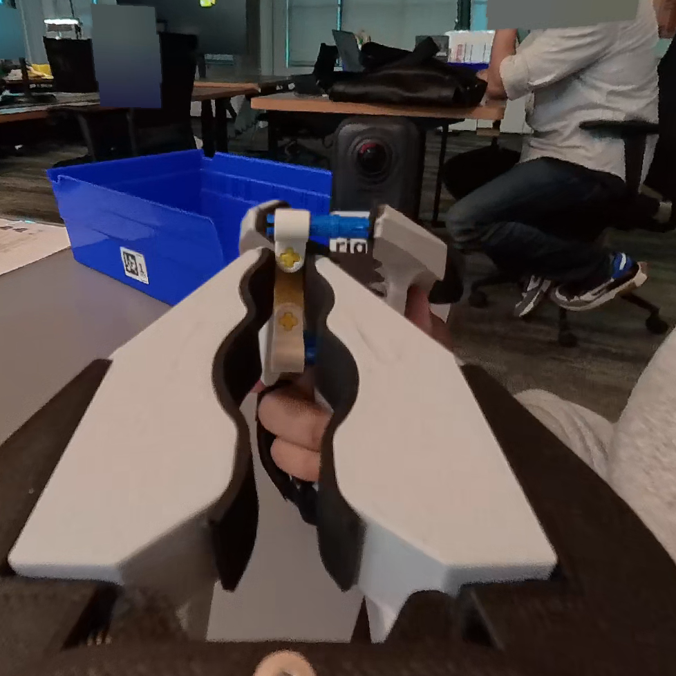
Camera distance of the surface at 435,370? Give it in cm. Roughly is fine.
roughly 10 cm
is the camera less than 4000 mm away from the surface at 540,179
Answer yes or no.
yes
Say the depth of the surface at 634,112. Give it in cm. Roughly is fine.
roughly 173 cm
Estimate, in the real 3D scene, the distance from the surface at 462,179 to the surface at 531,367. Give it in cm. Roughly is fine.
roughly 79 cm
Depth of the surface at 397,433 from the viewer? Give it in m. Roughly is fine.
roughly 0.08 m
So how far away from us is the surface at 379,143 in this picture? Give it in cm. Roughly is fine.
roughly 28 cm
